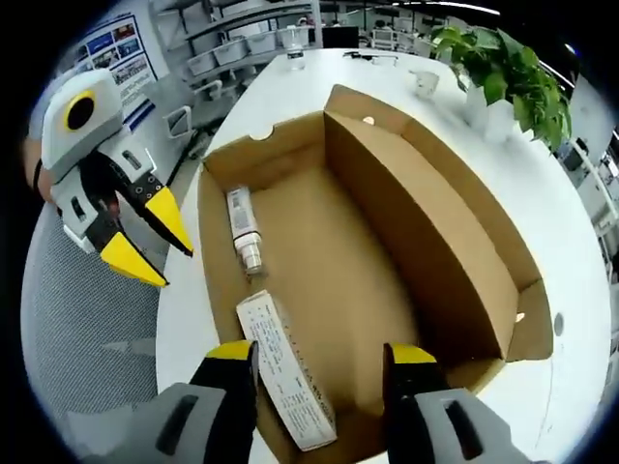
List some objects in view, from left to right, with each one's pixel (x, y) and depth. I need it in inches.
1. white tube bottle: [246, 236], 7.9 in
2. white rectangular box: [306, 413], 3.9 in
3. open cardboard box: [375, 232], 8.5 in

